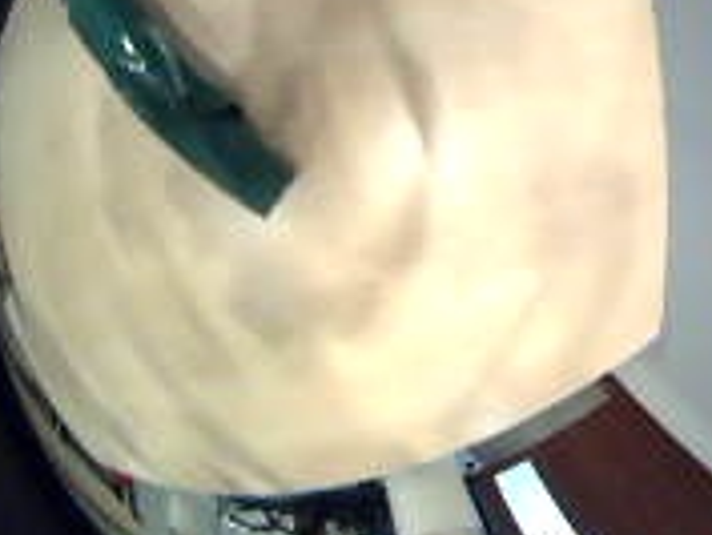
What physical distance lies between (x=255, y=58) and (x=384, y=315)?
0.177 metres

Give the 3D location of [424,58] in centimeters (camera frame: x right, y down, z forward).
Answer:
(2.7, -11.2, 14.0)

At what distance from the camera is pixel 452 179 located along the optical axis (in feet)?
0.567

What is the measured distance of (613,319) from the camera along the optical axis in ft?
0.768

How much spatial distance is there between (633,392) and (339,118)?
1644mm

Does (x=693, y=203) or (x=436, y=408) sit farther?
(x=693, y=203)

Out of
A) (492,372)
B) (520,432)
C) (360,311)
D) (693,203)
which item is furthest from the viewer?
(520,432)

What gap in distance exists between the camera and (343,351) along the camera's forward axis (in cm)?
24.1

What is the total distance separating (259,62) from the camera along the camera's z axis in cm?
15.1

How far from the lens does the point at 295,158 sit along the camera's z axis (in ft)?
0.573

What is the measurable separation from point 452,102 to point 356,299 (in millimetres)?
141

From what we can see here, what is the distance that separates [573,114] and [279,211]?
0.653ft

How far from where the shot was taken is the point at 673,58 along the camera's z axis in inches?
11.39

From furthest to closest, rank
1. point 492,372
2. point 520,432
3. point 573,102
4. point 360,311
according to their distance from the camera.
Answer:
point 520,432
point 492,372
point 360,311
point 573,102

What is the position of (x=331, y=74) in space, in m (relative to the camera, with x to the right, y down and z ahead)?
(-0.021, -0.099, 0.151)

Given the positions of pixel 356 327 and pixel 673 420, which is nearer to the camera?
pixel 356 327

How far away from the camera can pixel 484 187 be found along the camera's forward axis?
0.174m

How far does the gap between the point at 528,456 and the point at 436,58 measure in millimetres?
1820

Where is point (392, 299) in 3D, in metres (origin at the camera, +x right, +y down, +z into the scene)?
(0.024, 0.022, 0.217)

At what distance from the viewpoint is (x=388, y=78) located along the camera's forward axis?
0.486 ft

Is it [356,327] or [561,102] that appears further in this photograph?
[356,327]

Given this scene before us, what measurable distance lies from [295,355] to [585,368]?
0.282 meters

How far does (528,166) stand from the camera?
0.540 feet
